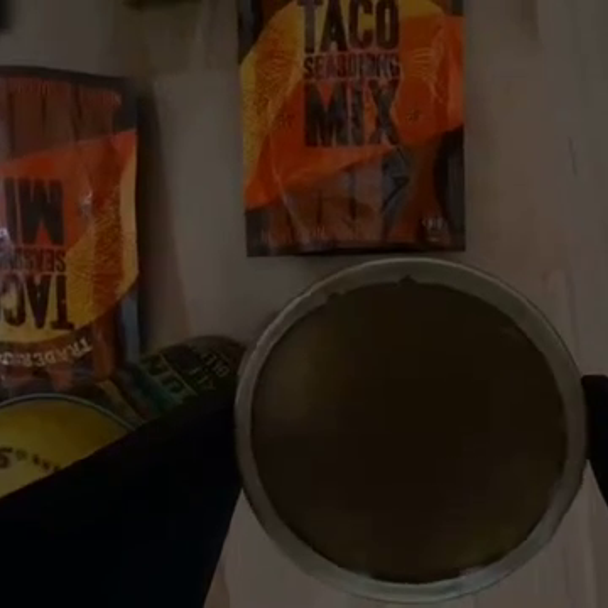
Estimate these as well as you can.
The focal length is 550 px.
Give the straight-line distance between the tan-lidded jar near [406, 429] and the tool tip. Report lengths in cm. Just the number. 1.3
